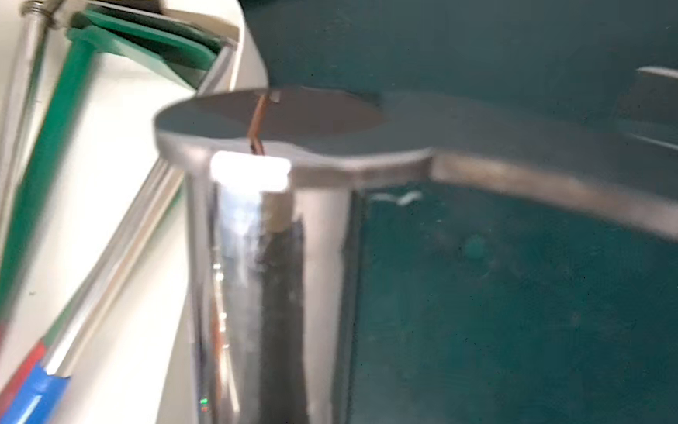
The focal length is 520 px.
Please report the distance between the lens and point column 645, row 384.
Estimated at 31.3 cm.

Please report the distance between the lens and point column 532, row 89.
Estimated at 36.8 cm.

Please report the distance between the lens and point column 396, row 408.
Estimated at 32.7 cm.

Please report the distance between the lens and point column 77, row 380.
Estimated at 36.2 cm.

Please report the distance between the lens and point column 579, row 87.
Estimated at 36.3 cm.

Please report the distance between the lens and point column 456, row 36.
Estimated at 38.7 cm.

